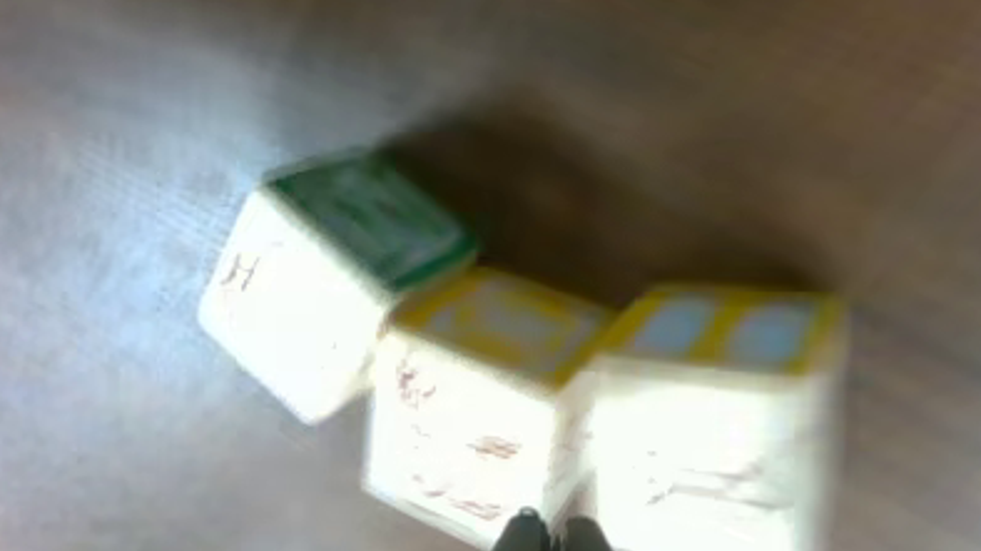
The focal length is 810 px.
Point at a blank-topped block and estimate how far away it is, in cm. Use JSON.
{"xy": [347, 240], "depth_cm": 12.5}
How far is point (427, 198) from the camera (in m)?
0.147
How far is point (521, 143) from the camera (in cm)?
13.7
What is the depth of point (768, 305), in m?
0.121
